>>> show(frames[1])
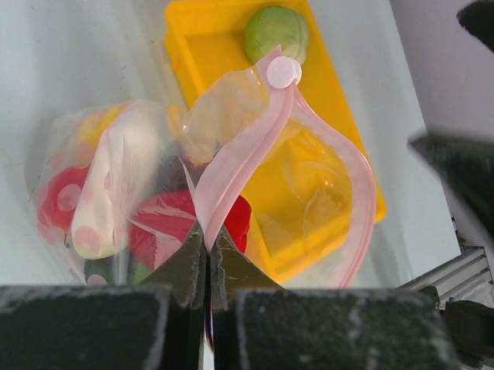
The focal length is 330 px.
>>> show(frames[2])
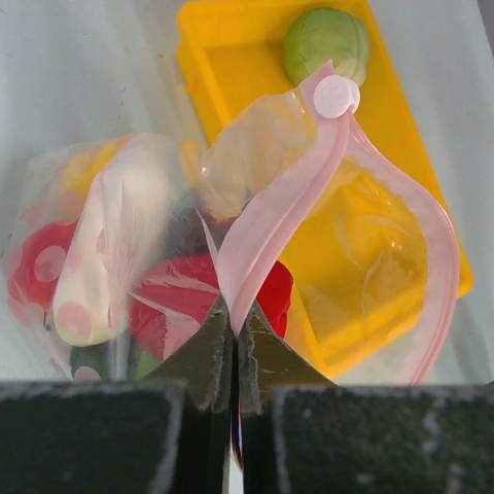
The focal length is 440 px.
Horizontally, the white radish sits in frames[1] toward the left.
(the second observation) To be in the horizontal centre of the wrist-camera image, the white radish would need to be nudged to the right.
